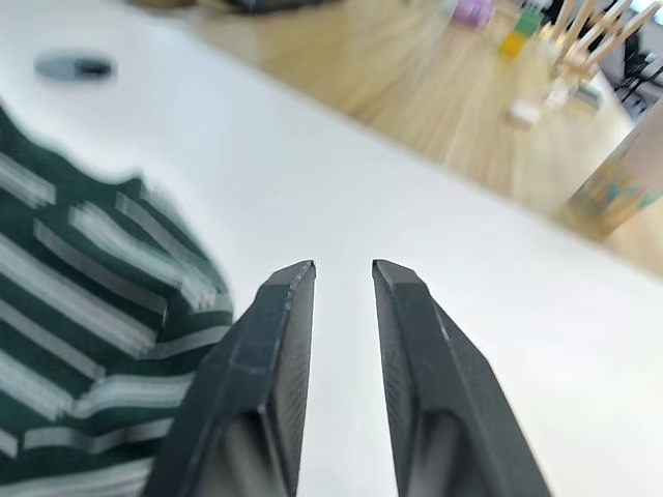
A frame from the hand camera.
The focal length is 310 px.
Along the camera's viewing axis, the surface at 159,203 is 8 inches out.
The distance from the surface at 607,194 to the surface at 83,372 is 18 inches.
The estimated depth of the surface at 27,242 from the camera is 6 inches.
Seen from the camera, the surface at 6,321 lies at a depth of 5 inches.
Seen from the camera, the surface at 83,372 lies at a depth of 5 inches.
